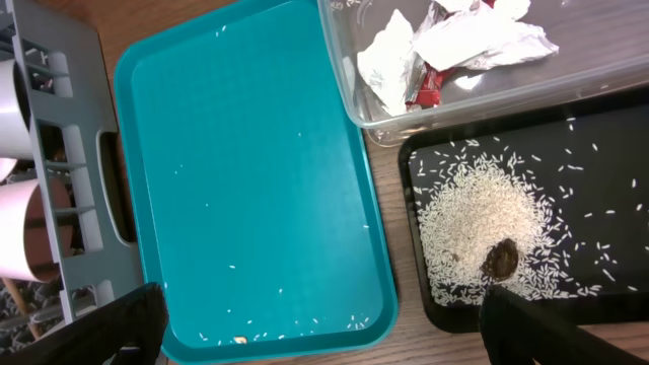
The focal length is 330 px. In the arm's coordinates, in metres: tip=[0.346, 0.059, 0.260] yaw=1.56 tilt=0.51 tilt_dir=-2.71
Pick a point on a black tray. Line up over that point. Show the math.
Black tray: pixel (611, 117)
Spot straight below the gripper: (379, 221)
Offset right in the image ≈ 0.212 m
Offset up in the image ≈ 0.101 m
Image right, in the arm's axes = (cos(yaw), sin(yaw)) = (cos(1.56), sin(1.56)) = (0.011, 1.000)
Image up, in the arm's axes = (-sin(yaw), cos(yaw)) = (-1.000, 0.011)
Move = offset right * image right + offset up * image up = 0.212 * (0.011, 1.000) + 0.101 * (-1.000, 0.011) = (-0.099, 0.213) m
Goal = tip + move = (0.346, 0.059) + (-0.099, 0.213) = (0.247, 0.272) m
Length of the move = sqrt((-0.099)^2 + 0.213^2) = 0.235 m
Lined up to begin with (within 0.02 m)? 0.235 >= 0.02, so no
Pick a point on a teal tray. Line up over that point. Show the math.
Teal tray: pixel (262, 237)
Spot straight below the gripper: (379, 221)
Offset right in the image ≈ -0.137 m
Offset up in the image ≈ -0.024 m
Image right, in the arm's axes = (cos(yaw), sin(yaw)) = (cos(1.56), sin(1.56)) = (0.011, 1.000)
Image up, in the arm's axes = (-sin(yaw), cos(yaw)) = (-1.000, 0.011)
Move = offset right * image right + offset up * image up = -0.137 * (0.011, 1.000) + (-0.024) * (-1.000, 0.011) = (0.022, -0.137) m
Goal = tip + move = (0.346, 0.059) + (0.022, -0.137) = (0.368, -0.078) m
Length of the move = sqrt(0.022^2 + (-0.137)^2) = 0.139 m
Lined up to begin with (within 0.02 m)? 0.139 >= 0.02, so no
